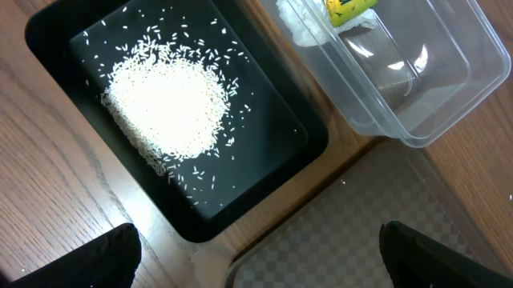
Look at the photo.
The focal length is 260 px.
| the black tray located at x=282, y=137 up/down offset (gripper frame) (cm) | down: 5.6 |
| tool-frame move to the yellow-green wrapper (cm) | right: 9.1 / up: 7.8 / forward: 23.7 |
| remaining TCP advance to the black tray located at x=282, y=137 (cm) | 21.0 |
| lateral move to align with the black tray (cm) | right: 2.8 |
